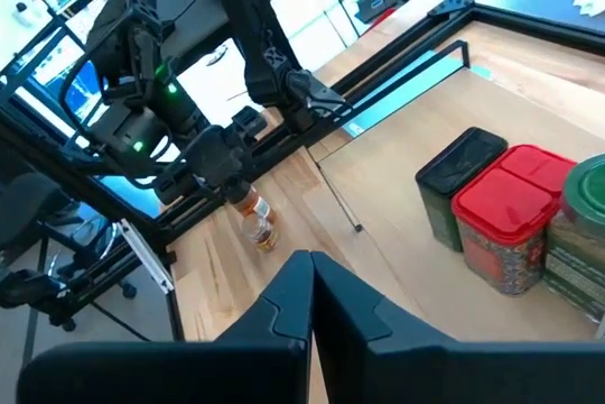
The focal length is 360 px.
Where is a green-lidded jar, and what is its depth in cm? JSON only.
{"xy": [595, 235], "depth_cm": 17.1}
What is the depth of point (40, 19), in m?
2.525
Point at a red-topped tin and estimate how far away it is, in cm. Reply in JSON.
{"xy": [512, 219], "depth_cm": 20.7}
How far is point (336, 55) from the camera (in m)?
0.812
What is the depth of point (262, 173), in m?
0.701
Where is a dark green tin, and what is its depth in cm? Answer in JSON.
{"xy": [462, 184], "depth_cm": 23.7}
